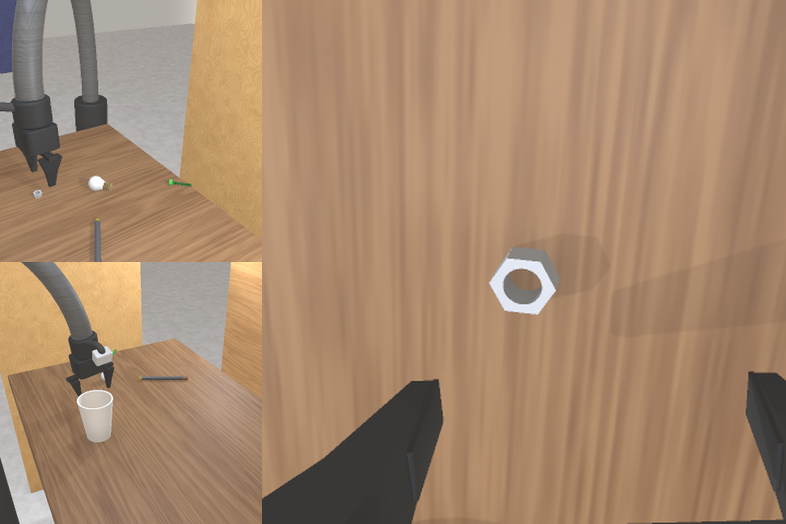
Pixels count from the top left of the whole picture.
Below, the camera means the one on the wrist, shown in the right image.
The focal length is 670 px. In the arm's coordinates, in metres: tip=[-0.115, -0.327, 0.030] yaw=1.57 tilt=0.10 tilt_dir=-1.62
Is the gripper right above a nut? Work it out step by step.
Nut: pixel (518, 295)
Where the gripper would land: (601, 348)
Offset right in the image ≈ -0.019 m
Offset up in the image ≈ 0.015 m
Image right, in the arm's axes = (cos(yaw), sin(yaw)) = (cos(1.57), sin(1.57)) = (0.001, 1.000)
Image up, in the arm's axes = (-sin(yaw), cos(yaw)) = (-1.000, 0.001)
Move = offset right × image right + offset up × image up = -0.019 × (0.001, 1.000) + 0.015 × (-1.000, 0.001) = (-0.015, -0.019) m
Target = tip + move = (-0.115, -0.327) + (-0.015, -0.019) = (-0.130, -0.346) m
Distance to move = √((-0.015)² + (-0.019)²) = 0.024 m
Lined up (within 0.02 m)? 0.024 ≥ 0.02, so no
